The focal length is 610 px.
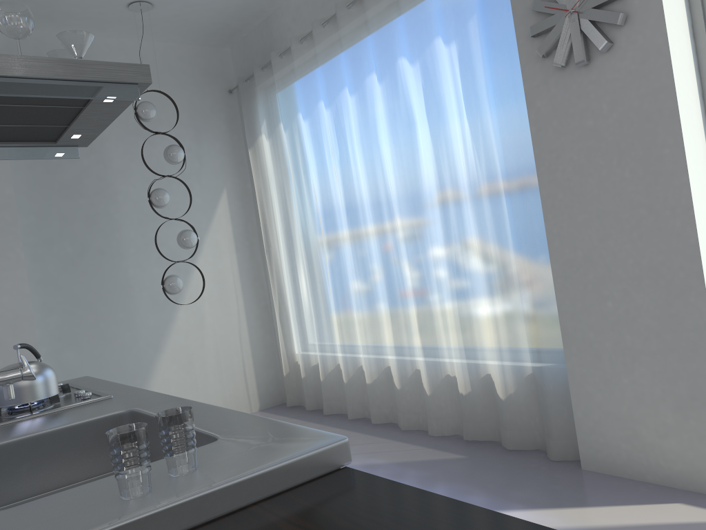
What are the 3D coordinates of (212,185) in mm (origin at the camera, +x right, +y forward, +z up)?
(-1317, 5738, 741)

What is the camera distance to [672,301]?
2738 mm

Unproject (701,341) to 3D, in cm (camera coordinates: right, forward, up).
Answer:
(152, 266, -33)

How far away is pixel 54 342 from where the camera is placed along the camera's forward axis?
4818 millimetres

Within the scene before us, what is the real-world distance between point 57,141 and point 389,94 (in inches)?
83.8

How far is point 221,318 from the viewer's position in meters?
5.67

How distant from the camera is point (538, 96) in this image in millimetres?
3146

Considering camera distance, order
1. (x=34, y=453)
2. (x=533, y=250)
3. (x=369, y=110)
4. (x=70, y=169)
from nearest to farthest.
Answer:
(x=34, y=453) → (x=533, y=250) → (x=369, y=110) → (x=70, y=169)

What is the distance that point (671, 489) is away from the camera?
2.83 meters

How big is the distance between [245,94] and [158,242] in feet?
5.17

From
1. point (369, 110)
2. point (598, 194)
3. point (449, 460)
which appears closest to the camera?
point (598, 194)

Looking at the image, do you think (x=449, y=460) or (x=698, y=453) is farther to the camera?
(x=449, y=460)

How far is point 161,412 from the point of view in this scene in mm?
1208

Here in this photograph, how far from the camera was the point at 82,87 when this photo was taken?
2.13 meters

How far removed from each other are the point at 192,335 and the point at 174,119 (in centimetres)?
197

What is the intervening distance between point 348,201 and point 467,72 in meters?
1.41

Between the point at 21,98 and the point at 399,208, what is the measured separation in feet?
8.05

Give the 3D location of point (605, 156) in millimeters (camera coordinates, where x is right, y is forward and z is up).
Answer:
(1199, 2902, 515)

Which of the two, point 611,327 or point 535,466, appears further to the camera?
point 535,466

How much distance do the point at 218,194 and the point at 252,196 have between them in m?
0.33

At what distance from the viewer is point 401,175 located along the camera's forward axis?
4.11 meters

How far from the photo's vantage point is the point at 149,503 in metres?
1.04

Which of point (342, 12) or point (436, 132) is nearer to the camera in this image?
point (436, 132)
